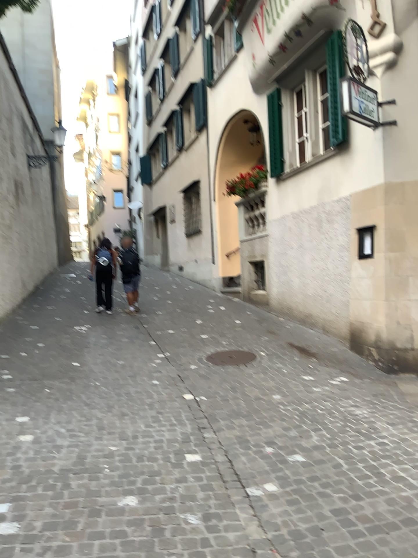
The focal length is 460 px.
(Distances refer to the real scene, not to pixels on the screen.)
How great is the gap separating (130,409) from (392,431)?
2.23 meters

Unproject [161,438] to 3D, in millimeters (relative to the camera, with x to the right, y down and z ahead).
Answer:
(-366, 1285, 3598)

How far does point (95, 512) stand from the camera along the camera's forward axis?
99.7 inches

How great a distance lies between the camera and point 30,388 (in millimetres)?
4844

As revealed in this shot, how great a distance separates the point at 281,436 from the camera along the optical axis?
3.63m

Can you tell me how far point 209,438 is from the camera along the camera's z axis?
11.9ft

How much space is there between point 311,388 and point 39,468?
2.83 meters

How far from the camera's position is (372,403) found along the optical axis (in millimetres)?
4305

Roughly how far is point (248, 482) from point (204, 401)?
1.62 metres

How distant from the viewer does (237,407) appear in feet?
14.2

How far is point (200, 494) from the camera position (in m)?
2.76

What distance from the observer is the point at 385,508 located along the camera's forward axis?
2.53 metres

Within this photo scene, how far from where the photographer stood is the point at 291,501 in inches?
105

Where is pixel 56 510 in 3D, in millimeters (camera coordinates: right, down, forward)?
(-833, 1302, 2541)

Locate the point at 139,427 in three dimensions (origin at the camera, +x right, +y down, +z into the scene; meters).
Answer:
(-0.57, 1.27, 3.81)
